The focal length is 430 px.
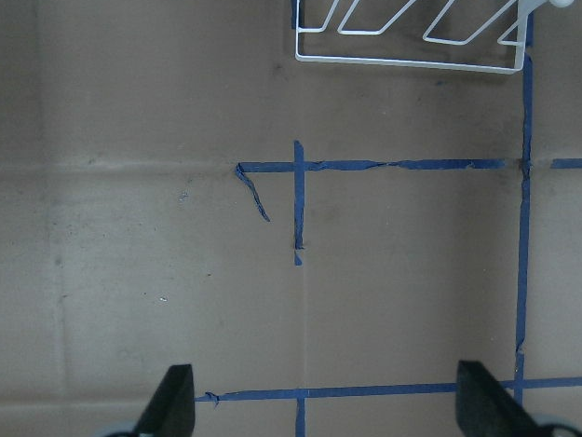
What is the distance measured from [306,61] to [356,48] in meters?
0.05

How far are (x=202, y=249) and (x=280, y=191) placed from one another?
0.10 metres

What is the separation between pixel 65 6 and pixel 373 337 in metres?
0.45

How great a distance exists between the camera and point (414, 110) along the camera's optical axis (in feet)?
1.44

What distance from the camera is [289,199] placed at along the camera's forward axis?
0.44 metres

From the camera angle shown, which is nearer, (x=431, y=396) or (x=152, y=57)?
(x=152, y=57)

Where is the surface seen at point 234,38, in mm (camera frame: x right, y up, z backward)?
(-56, 176, -424)

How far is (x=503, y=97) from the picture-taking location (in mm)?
443

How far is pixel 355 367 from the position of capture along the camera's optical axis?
0.46m

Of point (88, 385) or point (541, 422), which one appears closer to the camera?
point (88, 385)

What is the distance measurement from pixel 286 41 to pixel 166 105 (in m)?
0.13

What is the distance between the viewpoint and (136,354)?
0.45m

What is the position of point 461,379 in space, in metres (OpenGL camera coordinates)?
(0.055, -0.052, -0.141)

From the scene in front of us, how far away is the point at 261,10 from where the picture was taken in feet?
1.39

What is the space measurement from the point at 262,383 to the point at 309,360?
56mm

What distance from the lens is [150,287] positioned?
44.2cm

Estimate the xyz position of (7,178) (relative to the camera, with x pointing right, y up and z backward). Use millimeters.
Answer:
(-279, 39, -424)

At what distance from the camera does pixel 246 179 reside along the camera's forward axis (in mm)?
436

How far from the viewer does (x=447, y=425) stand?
471 millimetres

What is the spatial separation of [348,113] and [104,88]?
241 mm

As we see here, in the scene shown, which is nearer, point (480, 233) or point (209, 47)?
point (209, 47)
